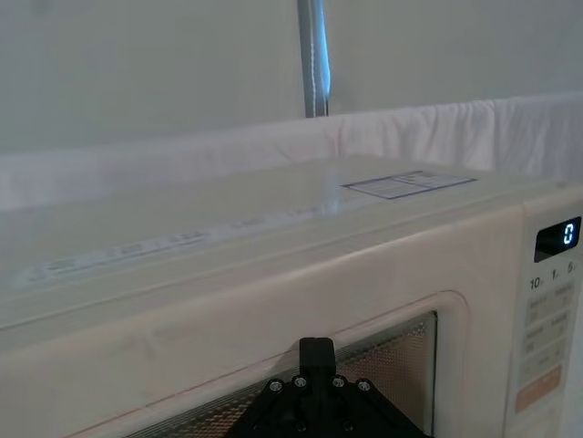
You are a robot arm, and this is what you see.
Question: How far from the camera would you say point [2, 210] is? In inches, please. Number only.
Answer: 15.7

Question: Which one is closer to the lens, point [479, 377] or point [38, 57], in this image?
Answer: point [479, 377]

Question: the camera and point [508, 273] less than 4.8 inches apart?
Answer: Nope.

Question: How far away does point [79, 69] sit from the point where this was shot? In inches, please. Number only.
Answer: 23.9

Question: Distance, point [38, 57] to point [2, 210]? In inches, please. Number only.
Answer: 12.7

